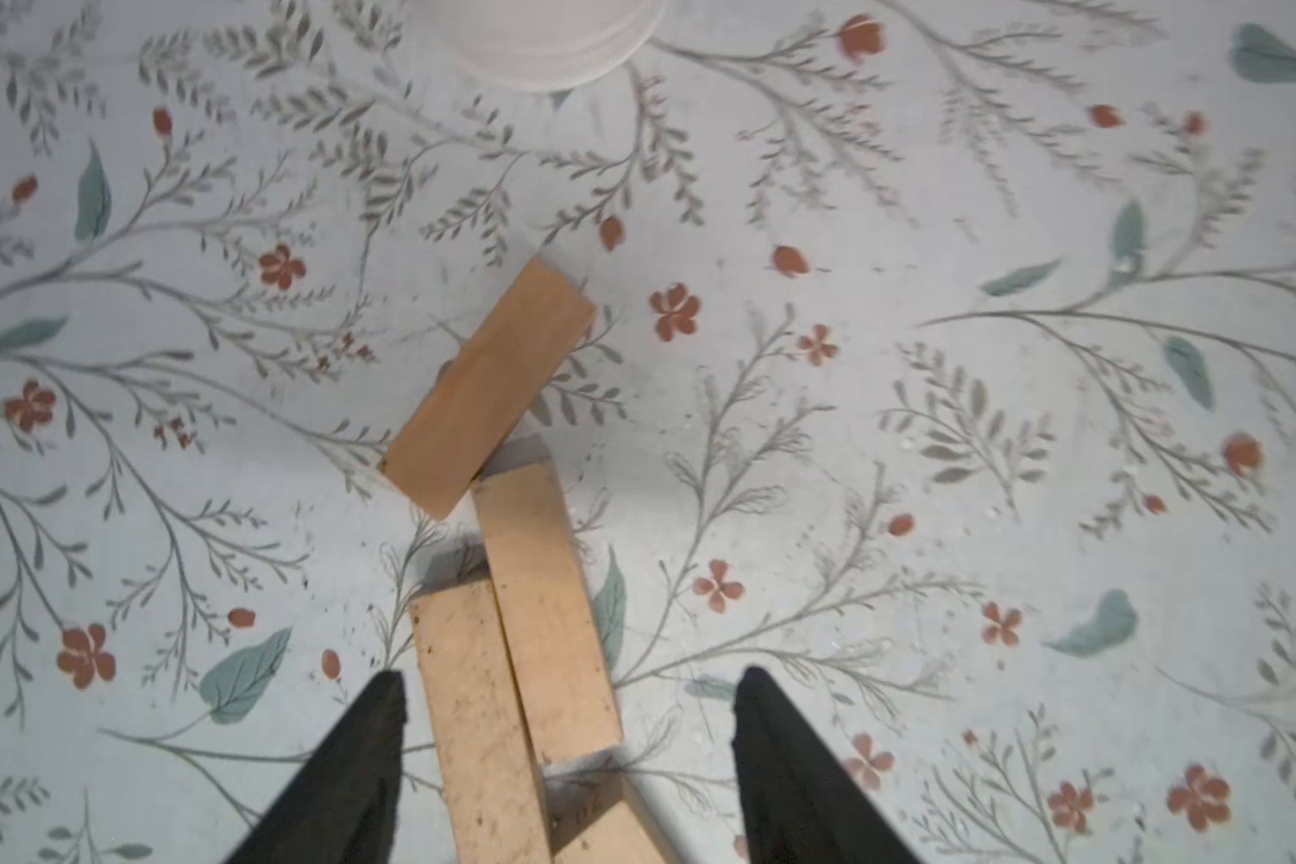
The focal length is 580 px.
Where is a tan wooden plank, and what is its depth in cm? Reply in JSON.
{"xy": [493, 778], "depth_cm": 15.9}
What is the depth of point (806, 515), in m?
0.174
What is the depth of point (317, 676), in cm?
17.5
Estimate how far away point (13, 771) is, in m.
0.174
